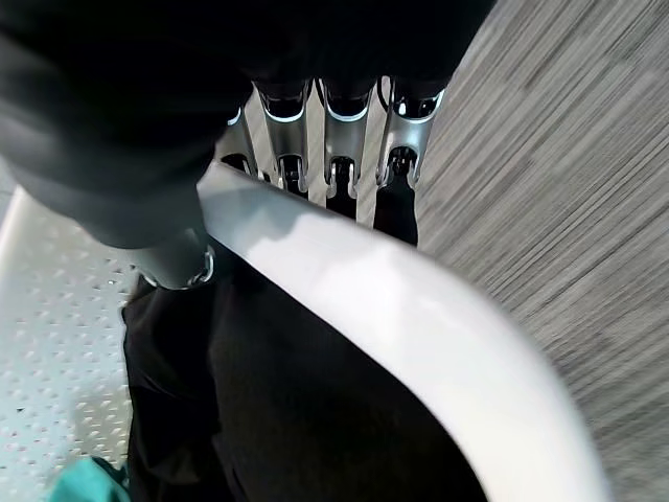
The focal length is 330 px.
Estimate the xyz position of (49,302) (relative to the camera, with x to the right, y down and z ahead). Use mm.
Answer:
(-148, 20, 183)

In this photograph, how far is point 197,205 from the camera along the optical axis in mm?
70

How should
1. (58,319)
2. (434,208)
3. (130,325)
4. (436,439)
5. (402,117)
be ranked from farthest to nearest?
(434,208) > (58,319) > (130,325) > (402,117) > (436,439)

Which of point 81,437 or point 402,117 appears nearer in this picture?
point 402,117

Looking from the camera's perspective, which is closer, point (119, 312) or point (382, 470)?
point (382, 470)

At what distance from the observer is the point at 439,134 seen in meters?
0.577

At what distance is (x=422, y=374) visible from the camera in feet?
0.206

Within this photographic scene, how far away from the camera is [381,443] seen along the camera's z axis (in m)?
0.075

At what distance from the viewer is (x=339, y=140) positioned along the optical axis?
0.126 metres

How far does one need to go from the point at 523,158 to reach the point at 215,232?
56.8 cm

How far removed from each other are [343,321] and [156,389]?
10.1cm

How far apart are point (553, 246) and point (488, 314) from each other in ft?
1.872

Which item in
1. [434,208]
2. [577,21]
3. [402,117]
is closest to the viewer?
[402,117]

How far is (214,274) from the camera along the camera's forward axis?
97mm

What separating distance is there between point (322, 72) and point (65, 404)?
253mm

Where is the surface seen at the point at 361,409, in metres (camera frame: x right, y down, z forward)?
(0.010, 0.034, 0.079)

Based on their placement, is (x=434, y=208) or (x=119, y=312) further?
(x=434, y=208)

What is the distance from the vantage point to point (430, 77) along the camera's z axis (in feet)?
0.273

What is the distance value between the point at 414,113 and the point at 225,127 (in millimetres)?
67

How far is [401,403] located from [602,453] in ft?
2.262

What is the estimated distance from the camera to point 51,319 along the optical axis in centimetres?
18.7

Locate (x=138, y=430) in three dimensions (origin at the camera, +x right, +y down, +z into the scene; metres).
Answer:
(-0.075, 0.068, 0.139)

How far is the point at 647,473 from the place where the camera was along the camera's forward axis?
486mm
